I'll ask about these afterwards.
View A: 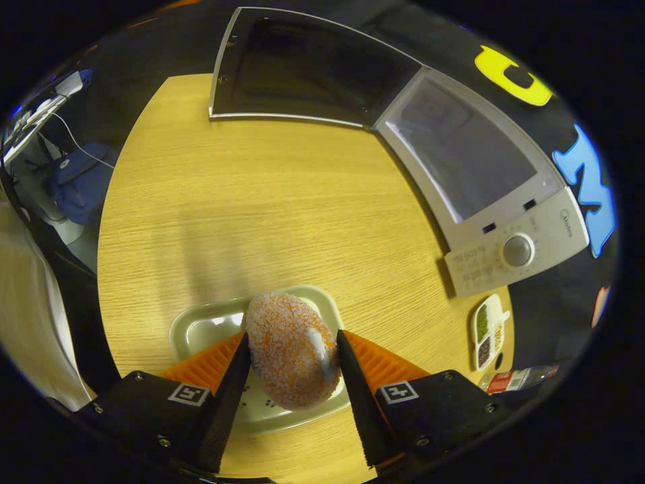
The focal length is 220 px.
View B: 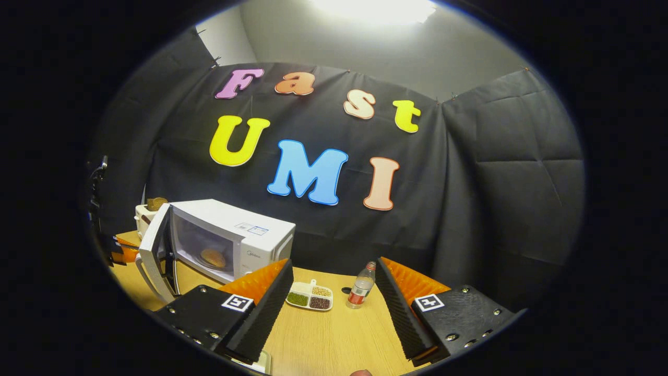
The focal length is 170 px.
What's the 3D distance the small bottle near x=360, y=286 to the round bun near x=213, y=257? ~19.9 in
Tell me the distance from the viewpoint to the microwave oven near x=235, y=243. The depth is 13.7 in.
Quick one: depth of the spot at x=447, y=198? That's 27.8 in.
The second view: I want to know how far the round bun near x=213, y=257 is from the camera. 16.2 in, roughly.
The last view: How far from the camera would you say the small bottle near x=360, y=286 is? Looks like 17.8 in.
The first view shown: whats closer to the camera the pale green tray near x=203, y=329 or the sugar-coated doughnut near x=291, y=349 It's the sugar-coated doughnut.
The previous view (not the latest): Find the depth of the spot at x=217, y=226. Looks like 7.5 in.
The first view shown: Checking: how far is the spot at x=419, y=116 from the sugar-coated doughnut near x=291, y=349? It comes to 19.2 in.
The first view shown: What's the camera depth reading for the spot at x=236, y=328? 6.3 in, roughly.
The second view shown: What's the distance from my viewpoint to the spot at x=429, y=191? That's 31.5 in.
